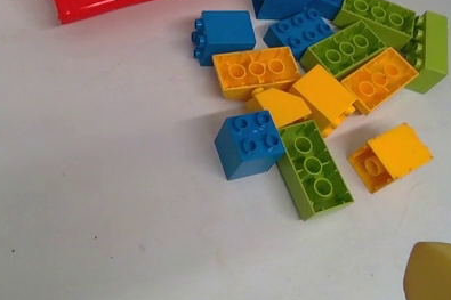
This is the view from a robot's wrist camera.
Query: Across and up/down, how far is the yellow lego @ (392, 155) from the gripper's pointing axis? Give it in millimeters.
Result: Right 148 millimeters, then down 95 millimeters.
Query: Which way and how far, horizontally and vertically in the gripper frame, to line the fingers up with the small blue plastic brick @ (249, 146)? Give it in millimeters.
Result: Right 46 millimeters, then down 79 millimeters.
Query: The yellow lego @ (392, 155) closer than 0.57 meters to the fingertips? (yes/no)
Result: Yes.
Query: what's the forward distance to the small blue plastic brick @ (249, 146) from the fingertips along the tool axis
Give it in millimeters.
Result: 178 millimeters.
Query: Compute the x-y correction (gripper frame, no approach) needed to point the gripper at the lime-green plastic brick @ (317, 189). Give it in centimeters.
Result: Right 9.6 centimeters, then down 11.5 centimeters.
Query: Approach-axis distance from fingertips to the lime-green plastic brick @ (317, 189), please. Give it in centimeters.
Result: 18.1 centimeters.
